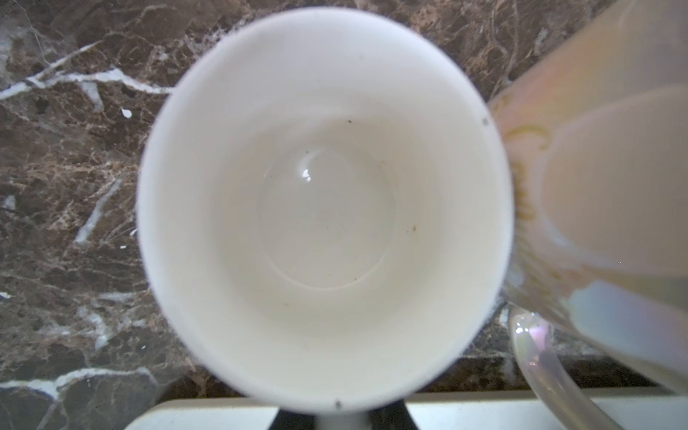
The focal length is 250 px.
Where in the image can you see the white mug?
(323, 208)

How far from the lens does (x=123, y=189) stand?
0.14m

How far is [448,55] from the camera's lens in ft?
0.47

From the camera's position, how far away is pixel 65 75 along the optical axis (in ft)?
0.47

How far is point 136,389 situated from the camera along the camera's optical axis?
14.2cm

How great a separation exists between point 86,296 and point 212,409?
9.7cm

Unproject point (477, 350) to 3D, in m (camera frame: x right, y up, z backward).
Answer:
(0.078, -0.074, -0.142)

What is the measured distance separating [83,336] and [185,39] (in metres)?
0.17

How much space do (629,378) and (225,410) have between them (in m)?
0.23

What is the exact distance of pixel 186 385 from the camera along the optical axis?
14.2 cm

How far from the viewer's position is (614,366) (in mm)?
142

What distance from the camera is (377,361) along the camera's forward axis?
0.06 meters

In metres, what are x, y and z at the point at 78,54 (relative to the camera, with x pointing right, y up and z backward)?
(-0.157, 0.089, -0.143)

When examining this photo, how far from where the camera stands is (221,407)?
132 mm

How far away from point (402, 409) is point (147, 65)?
20.1 cm
